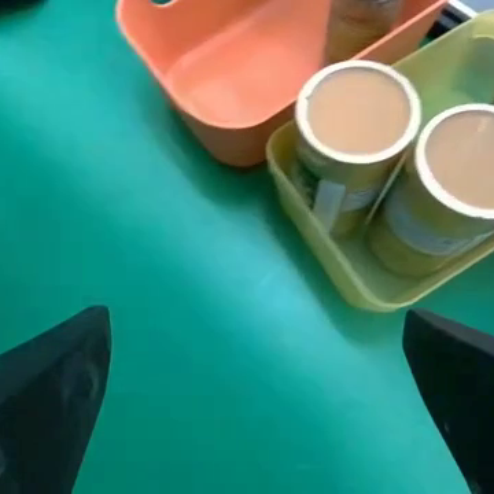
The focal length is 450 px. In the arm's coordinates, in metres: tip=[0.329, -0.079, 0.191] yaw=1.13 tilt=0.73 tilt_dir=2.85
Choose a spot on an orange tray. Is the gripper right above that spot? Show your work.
Orange tray: at (231, 52)
Where the gripper would land: (278, 380)
Gap right in the image ≈ -0.028 m
Gap up in the image ≈ 0.259 m
Image right, in the arm's axes = (cos(yaw), sin(yaw)) = (cos(1.13), sin(1.13)) = (0.427, 0.904)
Image up, in the arm's axes = (-sin(yaw), cos(yaw)) = (-0.904, 0.427)
Move = gap right * image right + gap up * image up = -0.028 * (0.427, 0.904) + 0.259 * (-0.904, 0.427) = (-0.246, 0.085) m
Goal = tip + move = (0.329, -0.079) + (-0.246, 0.085) = (0.083, 0.006) m
Length of the move = sqrt((-0.246)^2 + 0.085^2) = 0.260 m
Lined up (within 0.02 m)? 0.260 >= 0.02, so no
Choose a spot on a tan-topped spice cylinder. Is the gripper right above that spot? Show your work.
Tan-topped spice cylinder: at (478, 172)
Where the gripper would land: (278, 380)
Gap right in the image ≈ 0.095 m
Gap up in the image ≈ 0.081 m
Image right, in the arm's axes = (cos(yaw), sin(yaw)) = (cos(1.13), sin(1.13)) = (0.427, 0.904)
Image up, in the arm's axes = (-sin(yaw), cos(yaw)) = (-0.904, 0.427)
Move = gap right * image right + gap up * image up = 0.095 * (0.427, 0.904) + 0.081 * (-0.904, 0.427) = (-0.033, 0.120) m
Goal = tip + move = (0.329, -0.079) + (-0.033, 0.120) = (0.296, 0.041) m
Length of the move = sqrt((-0.033)^2 + 0.120^2) = 0.124 m
Lined up (within 0.02 m)? 0.124 >= 0.02, so no
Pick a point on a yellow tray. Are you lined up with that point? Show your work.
Yellow tray: at (463, 67)
Where the gripper would land: (278, 380)
Gap right in the image ≈ 0.139 m
Gap up in the image ≈ 0.208 m
Image right, in the arm's axes = (cos(yaw), sin(yaw)) = (cos(1.13), sin(1.13)) = (0.427, 0.904)
Image up, in the arm's axes = (-sin(yaw), cos(yaw)) = (-0.904, 0.427)
Move = gap right * image right + gap up * image up = 0.139 * (0.427, 0.904) + 0.208 * (-0.904, 0.427) = (-0.129, 0.214) m
Goal = tip + move = (0.329, -0.079) + (-0.129, 0.214) = (0.200, 0.135) m
Length of the move = sqrt((-0.129)^2 + 0.214^2) = 0.250 m
Lined up (within 0.02 m)? 0.250 >= 0.02, so no
